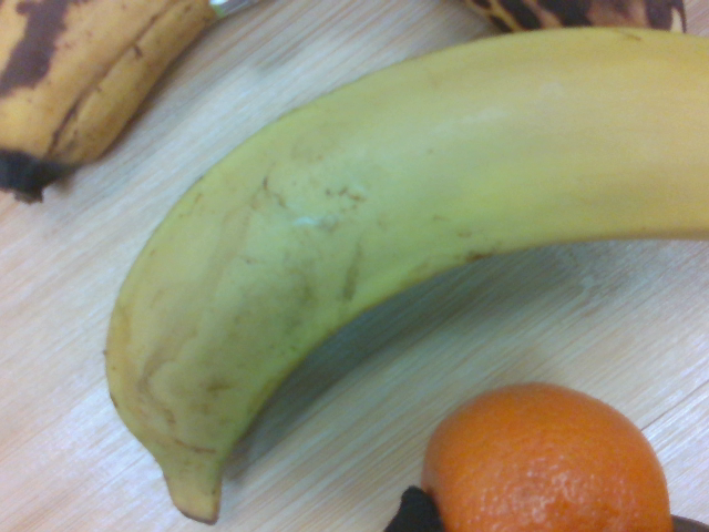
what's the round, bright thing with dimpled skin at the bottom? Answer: it looks like a tangerine or a small orange.
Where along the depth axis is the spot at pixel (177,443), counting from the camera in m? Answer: 0.132 meters
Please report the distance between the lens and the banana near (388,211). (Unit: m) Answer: 0.112 meters
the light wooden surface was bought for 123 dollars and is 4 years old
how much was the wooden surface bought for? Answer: it was bought for 123 dollars.
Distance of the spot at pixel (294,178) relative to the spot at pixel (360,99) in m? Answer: 0.018 meters
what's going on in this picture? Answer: a big yellow-green banana lies on a light wooden surface, with an orange citrus fruit below it and parts of browner, spotted bananas at the top.
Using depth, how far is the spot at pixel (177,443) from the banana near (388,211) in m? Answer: 0.063 meters
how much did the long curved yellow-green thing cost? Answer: can't tell from the photo
